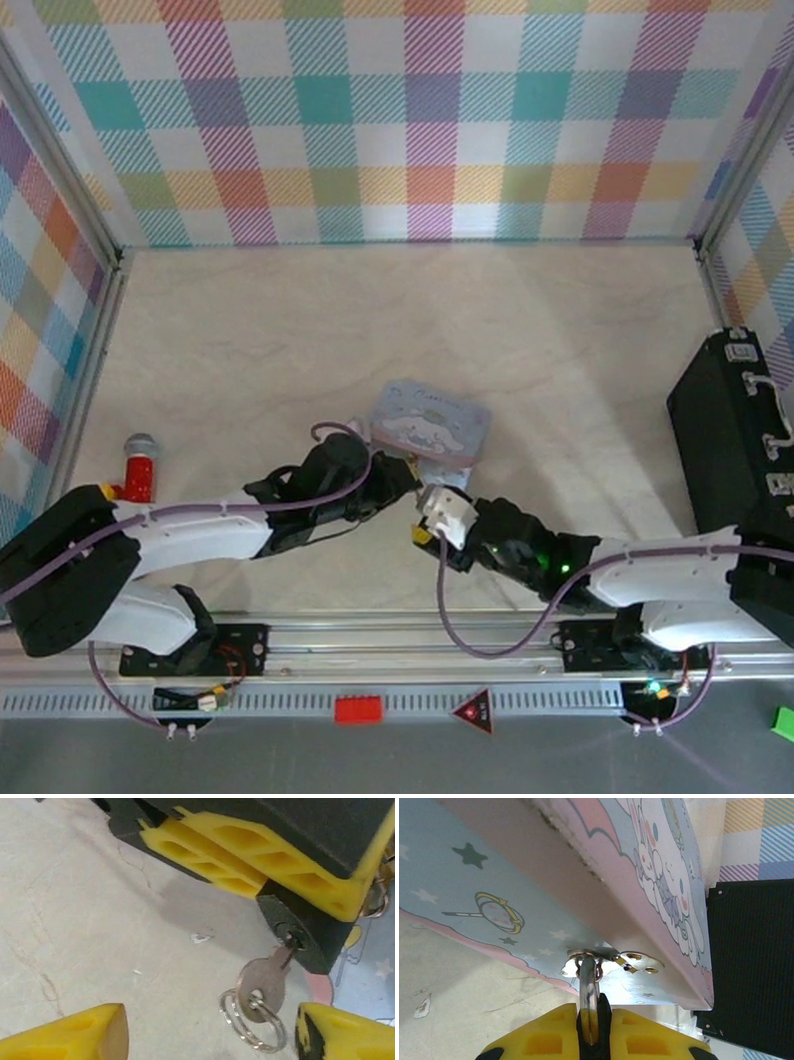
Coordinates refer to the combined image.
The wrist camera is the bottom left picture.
fingertips to the padlock at pixel (307, 928): 1.3 inches.
the key at pixel (268, 974) depth along approach from the fingertips: 0.6 inches.
sideways move to the key at pixel (268, 974): Right 0.6 inches.
